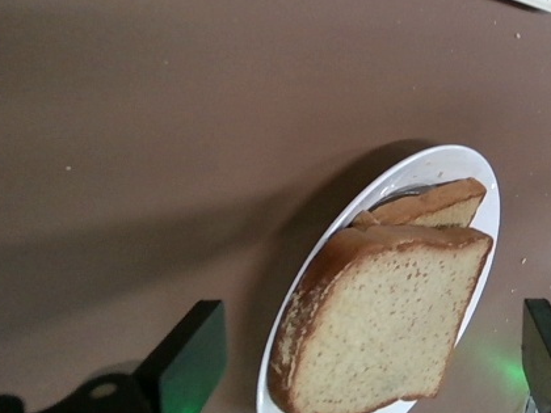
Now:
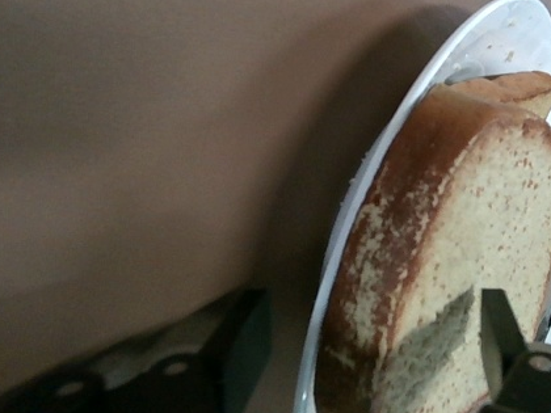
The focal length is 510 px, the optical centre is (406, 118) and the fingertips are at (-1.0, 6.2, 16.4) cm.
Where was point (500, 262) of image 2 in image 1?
[395, 321]
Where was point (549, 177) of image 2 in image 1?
[441, 267]
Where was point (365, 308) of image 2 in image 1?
[286, 345]
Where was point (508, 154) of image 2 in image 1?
[385, 264]
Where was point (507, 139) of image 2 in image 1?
[382, 258]
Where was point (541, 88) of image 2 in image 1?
[460, 197]
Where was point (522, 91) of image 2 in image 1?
[441, 202]
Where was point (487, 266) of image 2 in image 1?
[380, 324]
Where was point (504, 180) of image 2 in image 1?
[385, 278]
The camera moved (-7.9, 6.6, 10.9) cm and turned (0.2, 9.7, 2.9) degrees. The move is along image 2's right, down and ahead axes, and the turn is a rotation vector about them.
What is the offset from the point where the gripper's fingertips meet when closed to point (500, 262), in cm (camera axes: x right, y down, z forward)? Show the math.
Same point in image 1: (395, 321)
Lens distortion: small
Without the rotation = (395, 321) rotated by (-0.2, -9.7, -2.9) degrees = (318, 329)
Disparity in x = 318 - 500 = -182 px
Pixels from centre = 318 - 406 = -88 px
Depth = (focal length * move right - pixels from centre * move ahead) / disparity = (510 * (-7.9) - (-88) * 10.9) / (-182) = (-4029 - (-959.2)) / (-182) = -3069.8 / (-182) = 16.9 cm
Right of the camera = (x - centre x) * depth / focal length = (500 - 406) * 16.9 / 510 = 3.1 cm
Down from the camera = (y - centre y) * depth / focal length = (262 - 118) * 16.9 / 510 = 4.8 cm
Offset = (right, down, depth) - fingertips = (3.1, 4.8, 16.9) - (-1.0, 6.2, 16.4) = (4.1, -1.4, 0.5) cm
Would the fingertips close on that exact spot? maybe
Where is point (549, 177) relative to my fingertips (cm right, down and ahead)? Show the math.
Same point in image 1: (441, 267)
Lens distortion: small
Without the rotation = (441, 267) rotated by (-0.2, -9.7, -2.9) degrees = (362, 269)
Disparity in x = 362 - 549 = -187 px
Pixels from centre = 362 - 406 = -44 px
Depth = (focal length * move right - pixels from centre * move ahead) / disparity = (510 * (-7.9) - (-44) * 10.9) / (-187) = (-4029 - (-479.6)) / (-187) = -3549.4 / (-187) = 19.0 cm
Right of the camera = (x - centre x) * depth / focal length = (549 - 406) * 19.0 / 510 = 5.3 cm
Down from the camera = (y - centre y) * depth / focal length = (177 - 118) * 19.0 / 510 = 2.2 cm
Offset = (right, down, depth) - fingertips = (5.3, 2.2, 19.0) - (-1.0, 6.2, 16.4) = (6.3, -4.0, 2.6) cm
Would the fingertips close on that exact spot? no
